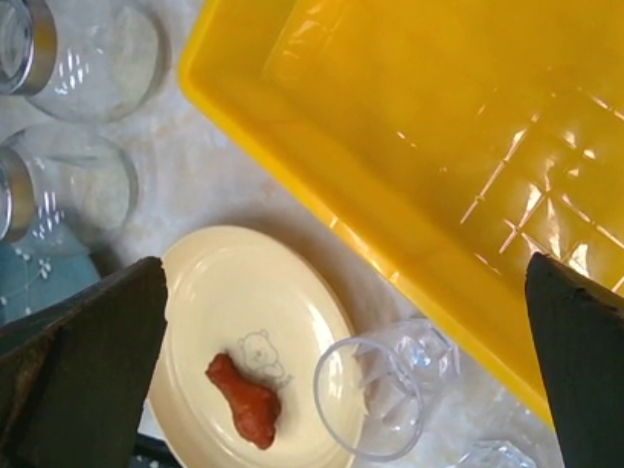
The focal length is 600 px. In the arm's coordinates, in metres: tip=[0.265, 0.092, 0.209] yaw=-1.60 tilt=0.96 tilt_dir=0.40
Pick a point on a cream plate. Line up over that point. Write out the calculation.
Cream plate: at (246, 298)
Where the gripper would land: (540, 216)
Error right in the picture ≈ -0.203 m
Error up in the picture ≈ -0.068 m
Picture right, in the arm's axes = (cos(yaw), sin(yaw)) = (cos(-1.60), sin(-1.60)) = (-0.029, -1.000)
Picture up, in the arm's axes = (-sin(yaw), cos(yaw)) = (1.000, -0.029)
Move = error right · picture right + error up · picture up = -0.203 · (-0.029, -1.000) + (-0.068) · (1.000, -0.029) = (-0.062, 0.205) m
New position = tip + move = (0.265, 0.092) + (-0.062, 0.205) = (0.203, 0.297) m
Distance to move = √((-0.062)² + 0.205²) = 0.214 m
Lined up already (within 0.02 m)? 0.214 ≥ 0.02, so no
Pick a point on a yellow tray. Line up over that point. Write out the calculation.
Yellow tray: at (504, 38)
Where the gripper would land: (540, 216)
Error right in the picture ≈ -0.020 m
Error up in the picture ≈ 0.094 m
Picture right, in the arm's axes = (cos(yaw), sin(yaw)) = (cos(-1.60), sin(-1.60)) = (-0.029, -1.000)
Picture up, in the arm's axes = (-sin(yaw), cos(yaw)) = (1.000, -0.029)
Move = error right · picture right + error up · picture up = -0.020 · (-0.029, -1.000) + 0.094 · (1.000, -0.029) = (0.095, 0.017) m
New position = tip + move = (0.265, 0.092) + (0.095, 0.017) = (0.360, 0.109) m
Distance to move = √(0.095² + 0.017²) = 0.097 m
Lined up already (within 0.02 m)? 0.097 ≥ 0.02, so no
